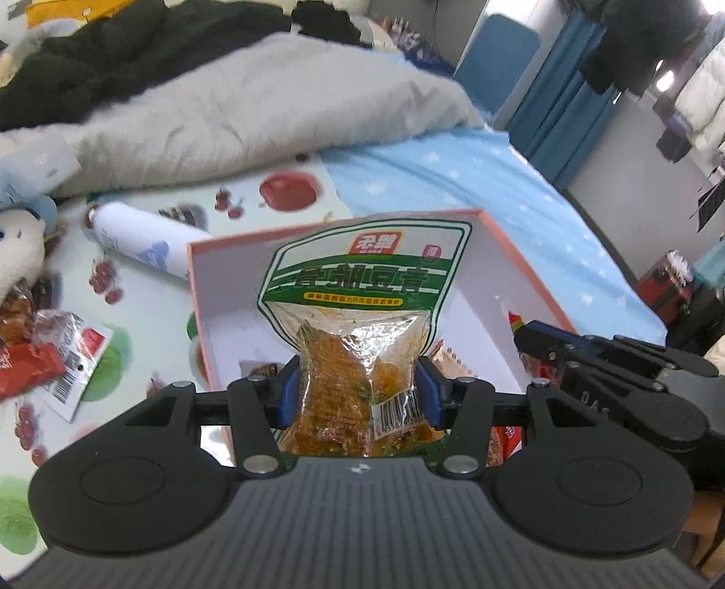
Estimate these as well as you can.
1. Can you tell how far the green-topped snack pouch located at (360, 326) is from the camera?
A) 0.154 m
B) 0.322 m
A
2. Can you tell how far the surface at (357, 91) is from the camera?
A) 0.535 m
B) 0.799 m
A
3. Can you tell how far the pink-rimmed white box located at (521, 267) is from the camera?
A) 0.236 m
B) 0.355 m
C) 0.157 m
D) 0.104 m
B
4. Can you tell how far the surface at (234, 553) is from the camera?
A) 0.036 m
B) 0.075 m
A
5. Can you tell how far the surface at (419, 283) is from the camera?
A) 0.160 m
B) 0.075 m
A
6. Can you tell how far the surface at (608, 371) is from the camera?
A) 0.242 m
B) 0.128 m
B
